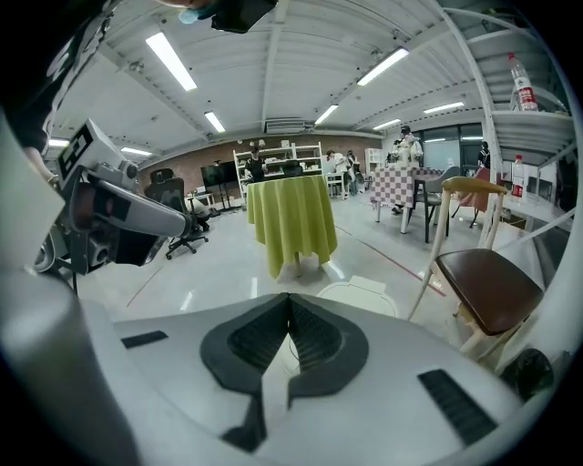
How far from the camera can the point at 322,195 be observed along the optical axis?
0.903m

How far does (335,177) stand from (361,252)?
3.320 m

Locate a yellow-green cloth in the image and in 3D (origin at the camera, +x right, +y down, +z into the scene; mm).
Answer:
[292,218], at (20, -66, 855)

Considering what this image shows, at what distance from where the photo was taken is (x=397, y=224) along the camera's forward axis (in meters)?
1.630

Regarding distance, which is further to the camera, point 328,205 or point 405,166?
point 405,166

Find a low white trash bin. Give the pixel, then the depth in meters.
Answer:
(360, 296), 0.328 meters

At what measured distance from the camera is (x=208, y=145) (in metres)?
4.182

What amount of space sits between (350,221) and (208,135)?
5252 millimetres

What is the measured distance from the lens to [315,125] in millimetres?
4102

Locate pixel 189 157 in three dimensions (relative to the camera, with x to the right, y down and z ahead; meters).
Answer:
(-3.879, -2.796, 4.242)

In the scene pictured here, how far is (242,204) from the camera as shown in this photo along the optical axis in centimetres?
482.7

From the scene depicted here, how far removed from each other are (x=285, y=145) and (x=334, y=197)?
2.465 meters

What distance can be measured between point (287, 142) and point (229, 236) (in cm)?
386.3

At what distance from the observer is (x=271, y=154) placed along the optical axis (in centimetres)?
456.4

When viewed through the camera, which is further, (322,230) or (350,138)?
(350,138)

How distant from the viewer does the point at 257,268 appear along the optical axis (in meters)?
1.203

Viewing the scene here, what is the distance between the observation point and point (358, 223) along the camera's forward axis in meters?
1.881

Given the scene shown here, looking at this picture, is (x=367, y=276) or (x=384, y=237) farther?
(x=384, y=237)

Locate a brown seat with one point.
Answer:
(488,286)

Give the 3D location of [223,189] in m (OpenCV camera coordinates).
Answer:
(-2.465, -1.481, 4.747)
